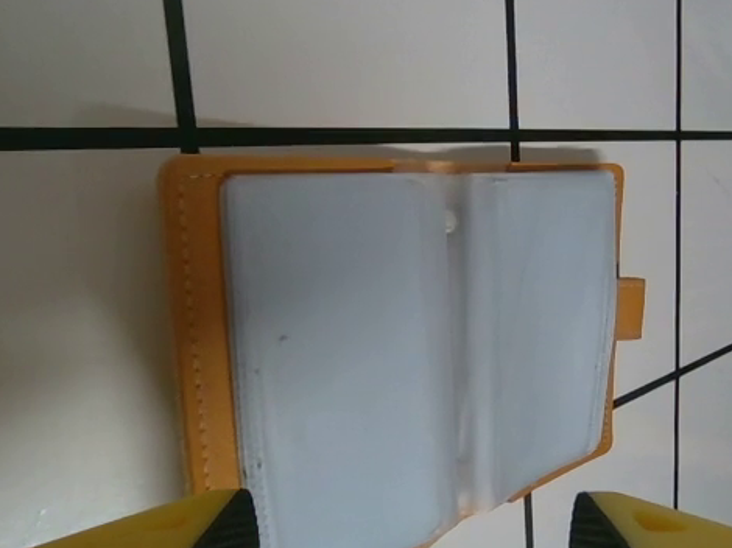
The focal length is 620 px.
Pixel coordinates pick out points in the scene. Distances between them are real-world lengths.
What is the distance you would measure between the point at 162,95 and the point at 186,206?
1.00 inches

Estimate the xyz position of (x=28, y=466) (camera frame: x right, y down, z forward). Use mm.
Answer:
(-62, 35, 115)

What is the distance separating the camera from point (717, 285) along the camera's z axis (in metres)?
0.270

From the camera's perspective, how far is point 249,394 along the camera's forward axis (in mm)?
125

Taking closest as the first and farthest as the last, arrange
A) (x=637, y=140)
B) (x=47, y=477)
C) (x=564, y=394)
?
(x=47, y=477)
(x=564, y=394)
(x=637, y=140)

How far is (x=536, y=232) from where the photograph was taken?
0.172 metres

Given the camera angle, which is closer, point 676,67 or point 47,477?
point 47,477

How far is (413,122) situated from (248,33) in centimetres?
4.8

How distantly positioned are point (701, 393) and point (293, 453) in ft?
0.713

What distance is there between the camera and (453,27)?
168 mm

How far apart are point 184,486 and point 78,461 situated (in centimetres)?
2.2

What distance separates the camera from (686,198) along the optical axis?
9.77 inches

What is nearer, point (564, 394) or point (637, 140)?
point (564, 394)

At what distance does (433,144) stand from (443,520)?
0.101m

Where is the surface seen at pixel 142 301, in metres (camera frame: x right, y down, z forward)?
(-0.044, 0.005, 0.125)

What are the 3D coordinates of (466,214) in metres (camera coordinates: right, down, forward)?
(0.026, -0.015, 0.159)

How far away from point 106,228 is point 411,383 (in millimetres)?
77

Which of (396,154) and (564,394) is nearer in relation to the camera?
(396,154)

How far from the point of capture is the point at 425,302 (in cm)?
15.4

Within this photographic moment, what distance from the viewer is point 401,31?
6.19 inches

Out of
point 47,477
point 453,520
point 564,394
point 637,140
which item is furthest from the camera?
point 637,140

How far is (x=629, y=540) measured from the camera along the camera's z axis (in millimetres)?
69

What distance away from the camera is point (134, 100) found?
0.122 meters
